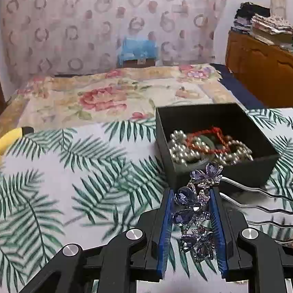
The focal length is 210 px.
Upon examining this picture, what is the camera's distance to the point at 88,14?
1.640m

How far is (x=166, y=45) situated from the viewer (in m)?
1.940

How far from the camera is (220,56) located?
208.9 cm

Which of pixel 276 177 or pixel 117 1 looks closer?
pixel 276 177

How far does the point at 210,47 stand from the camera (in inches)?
77.50

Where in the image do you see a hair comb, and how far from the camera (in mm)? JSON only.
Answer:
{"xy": [196, 210], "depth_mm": 118}

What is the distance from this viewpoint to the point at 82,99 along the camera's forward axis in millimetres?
1101

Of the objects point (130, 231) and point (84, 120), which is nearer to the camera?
point (130, 231)

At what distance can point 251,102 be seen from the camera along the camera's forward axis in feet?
3.409

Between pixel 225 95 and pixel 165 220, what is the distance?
113.2 centimetres

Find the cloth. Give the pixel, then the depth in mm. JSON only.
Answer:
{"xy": [73, 182], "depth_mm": 268}

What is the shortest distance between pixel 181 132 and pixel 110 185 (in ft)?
0.402

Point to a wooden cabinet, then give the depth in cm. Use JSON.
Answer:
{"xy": [288, 76], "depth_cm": 124.9}

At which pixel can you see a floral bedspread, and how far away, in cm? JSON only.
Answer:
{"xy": [110, 94], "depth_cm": 114.0}

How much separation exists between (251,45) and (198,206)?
6.619 ft

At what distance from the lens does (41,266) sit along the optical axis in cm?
17.7

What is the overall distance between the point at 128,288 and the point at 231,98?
1.154 m

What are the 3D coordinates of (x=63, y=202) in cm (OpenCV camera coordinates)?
(-10.6, 6.8, 24.4)

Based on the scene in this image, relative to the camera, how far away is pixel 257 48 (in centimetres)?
155.4

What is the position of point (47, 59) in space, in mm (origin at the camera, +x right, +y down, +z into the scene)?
(-1031, -827, 1815)

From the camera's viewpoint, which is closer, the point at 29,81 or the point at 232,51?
the point at 29,81
